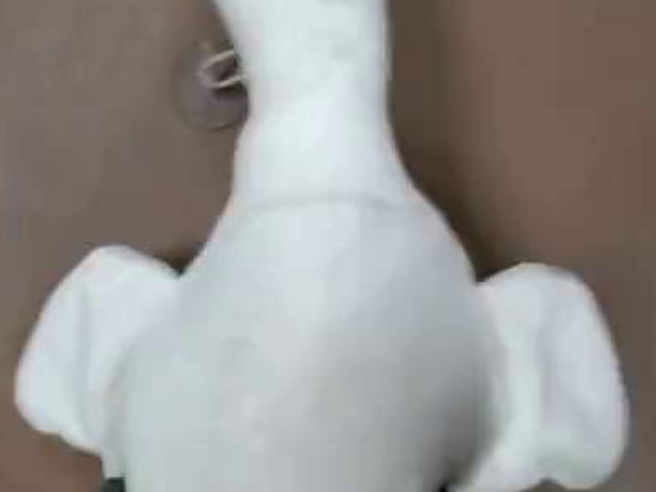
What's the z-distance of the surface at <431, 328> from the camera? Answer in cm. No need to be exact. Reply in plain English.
Somewhere near 13 centimetres.
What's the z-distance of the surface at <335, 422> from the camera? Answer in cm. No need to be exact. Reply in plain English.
Somewhere near 12 centimetres.
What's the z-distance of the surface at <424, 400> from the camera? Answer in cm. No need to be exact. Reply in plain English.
Somewhere near 13 centimetres.
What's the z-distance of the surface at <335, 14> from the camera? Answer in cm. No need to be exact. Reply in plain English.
Somewhere near 14 centimetres.
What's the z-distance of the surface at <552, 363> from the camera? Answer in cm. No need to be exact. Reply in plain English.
Somewhere near 14 centimetres.
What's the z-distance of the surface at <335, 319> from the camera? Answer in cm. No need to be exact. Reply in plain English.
Somewhere near 12 centimetres.
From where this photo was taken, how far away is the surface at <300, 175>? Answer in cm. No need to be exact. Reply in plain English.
Its depth is about 13 centimetres.
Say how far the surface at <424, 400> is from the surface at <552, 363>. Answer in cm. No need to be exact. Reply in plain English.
Approximately 3 centimetres.
